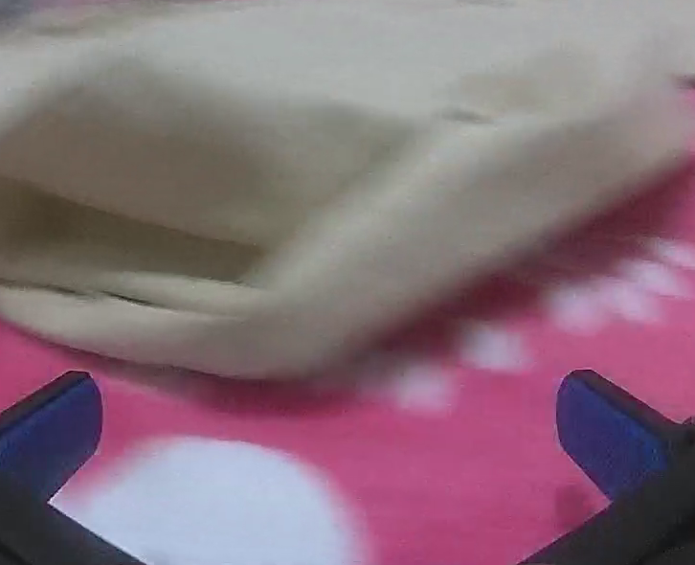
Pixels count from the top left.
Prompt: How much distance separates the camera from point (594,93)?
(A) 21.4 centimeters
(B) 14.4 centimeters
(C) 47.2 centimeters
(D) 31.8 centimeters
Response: A

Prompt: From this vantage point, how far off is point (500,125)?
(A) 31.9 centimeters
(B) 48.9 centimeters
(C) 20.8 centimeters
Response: C

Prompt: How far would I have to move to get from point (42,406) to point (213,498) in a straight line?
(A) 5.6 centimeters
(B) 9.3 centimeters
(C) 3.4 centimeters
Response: B

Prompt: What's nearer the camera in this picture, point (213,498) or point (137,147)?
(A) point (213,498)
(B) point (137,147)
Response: A

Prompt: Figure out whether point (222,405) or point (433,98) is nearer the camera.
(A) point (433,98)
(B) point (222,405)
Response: B

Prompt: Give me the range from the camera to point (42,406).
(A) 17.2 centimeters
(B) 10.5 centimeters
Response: B

